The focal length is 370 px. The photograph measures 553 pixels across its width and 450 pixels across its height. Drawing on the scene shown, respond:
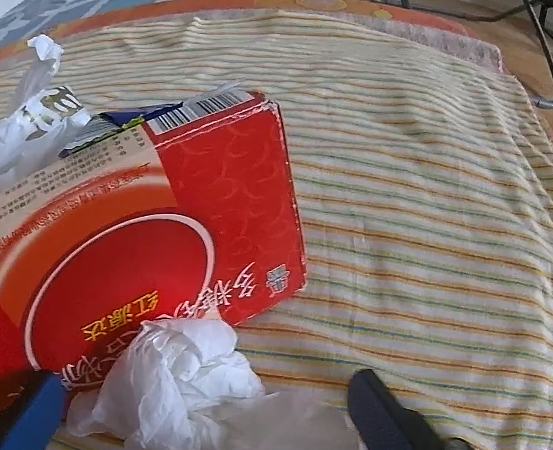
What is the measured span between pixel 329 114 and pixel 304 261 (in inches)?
4.47

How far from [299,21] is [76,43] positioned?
218 mm

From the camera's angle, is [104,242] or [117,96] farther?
[117,96]

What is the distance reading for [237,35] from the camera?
0.280 m

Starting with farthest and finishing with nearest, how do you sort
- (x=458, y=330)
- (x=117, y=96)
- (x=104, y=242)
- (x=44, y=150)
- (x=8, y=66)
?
(x=8, y=66)
(x=117, y=96)
(x=458, y=330)
(x=44, y=150)
(x=104, y=242)

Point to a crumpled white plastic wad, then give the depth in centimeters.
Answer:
(178, 380), 9.0 centimeters

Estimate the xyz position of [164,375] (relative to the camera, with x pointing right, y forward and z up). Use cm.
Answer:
(-2.9, 8.8, -4.0)

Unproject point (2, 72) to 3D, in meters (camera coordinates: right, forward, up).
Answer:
(-0.286, 0.293, 0.182)

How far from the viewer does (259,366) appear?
0.415ft

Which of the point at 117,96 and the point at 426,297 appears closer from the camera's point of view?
the point at 426,297

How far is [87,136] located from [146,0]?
1.805ft

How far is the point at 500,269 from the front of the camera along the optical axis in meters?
0.152

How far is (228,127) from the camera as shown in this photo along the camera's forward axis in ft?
0.317

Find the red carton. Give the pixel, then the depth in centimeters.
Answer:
(125, 255), 9.5 centimeters

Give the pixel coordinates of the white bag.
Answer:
[16, 141]

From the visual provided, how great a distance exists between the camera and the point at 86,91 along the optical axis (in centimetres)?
24.4

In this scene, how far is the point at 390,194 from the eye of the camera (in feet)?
0.578

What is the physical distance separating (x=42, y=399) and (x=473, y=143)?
0.812 feet

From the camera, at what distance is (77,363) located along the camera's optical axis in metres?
0.099

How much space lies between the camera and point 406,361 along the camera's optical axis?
0.127 m
